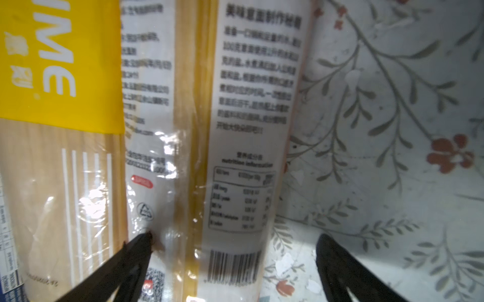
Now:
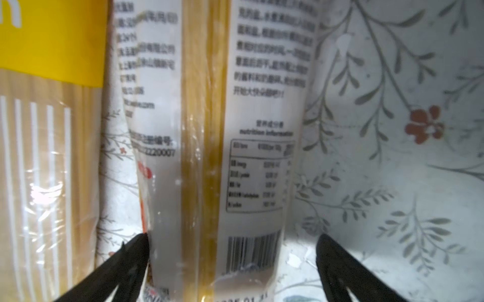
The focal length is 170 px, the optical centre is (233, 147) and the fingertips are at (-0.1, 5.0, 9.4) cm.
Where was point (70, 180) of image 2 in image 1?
[112, 211]
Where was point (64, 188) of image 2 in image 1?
[107, 217]
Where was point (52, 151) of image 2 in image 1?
[98, 188]
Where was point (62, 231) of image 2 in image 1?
[106, 252]
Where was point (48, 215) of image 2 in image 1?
[96, 240]
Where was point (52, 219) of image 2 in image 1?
[98, 243]
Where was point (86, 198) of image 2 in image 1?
[124, 224]
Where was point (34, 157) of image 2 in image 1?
[85, 194]
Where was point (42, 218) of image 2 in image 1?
[91, 242]
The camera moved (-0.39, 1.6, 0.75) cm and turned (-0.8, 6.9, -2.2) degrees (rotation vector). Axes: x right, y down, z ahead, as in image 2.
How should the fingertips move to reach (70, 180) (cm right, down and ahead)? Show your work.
In image 1: (112, 211)
Lens distortion: small, but non-square pixels can throw off triangulation
Depth by eye ≈ 8.5 cm
Right of the camera = (x - centre x) · depth / focal length = (70 - 233) · 8.5 / 170 = -8.2 cm
Down from the camera = (y - centre y) · depth / focal length = (180 - 147) · 8.5 / 170 = 1.6 cm
Offset = (right, down, depth) - fingertips = (-8.2, 1.6, 8.5) - (-0.1, 5.0, 9.4) = (-8.1, -3.4, -0.9) cm
Between the fingers? no
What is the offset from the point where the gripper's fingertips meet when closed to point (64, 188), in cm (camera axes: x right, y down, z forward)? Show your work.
In image 1: (107, 217)
Lens distortion: small
Without the rotation = (107, 217) rotated by (0.8, -6.9, 2.2) degrees = (70, 216)
Disparity in y = 216 - 188 = 28 px
Pixels from centre = 216 - 147 = 69 px
Depth = (focal length · move down - pixels from centre · move ahead) / disparity = (170 · 1.6 - 69 · 0.75) / 28 = (272 - 51.75) / 28 = 220.25 / 28 = 7.9 cm
Right of the camera = (x - centre x) · depth / focal length = (64 - 233) · 7.9 / 170 = -7.9 cm
Down from the camera = (y - centre y) · depth / focal length = (188 - 147) · 7.9 / 170 = 1.9 cm
Offset = (right, down, depth) - fingertips = (-7.9, 1.9, 7.9) - (-0.1, 5.0, 9.4) = (-7.8, -3.1, -1.5) cm
Between the fingers? no
